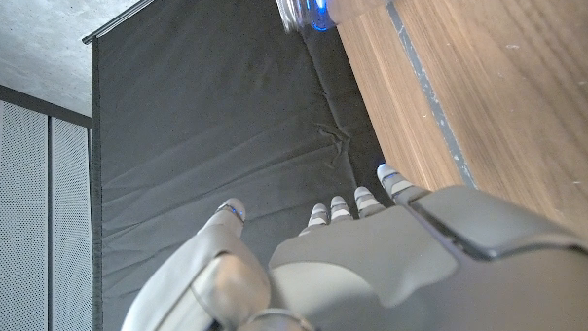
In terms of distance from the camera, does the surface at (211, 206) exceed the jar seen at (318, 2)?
Yes.
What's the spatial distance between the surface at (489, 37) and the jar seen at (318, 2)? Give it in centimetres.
12.3 centimetres.
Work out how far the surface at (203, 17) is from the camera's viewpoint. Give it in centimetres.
67.2 centimetres.
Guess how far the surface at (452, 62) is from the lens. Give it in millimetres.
190 millimetres.
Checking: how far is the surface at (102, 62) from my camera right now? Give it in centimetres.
76.0 centimetres.
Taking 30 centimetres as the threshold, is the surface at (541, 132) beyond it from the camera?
No.
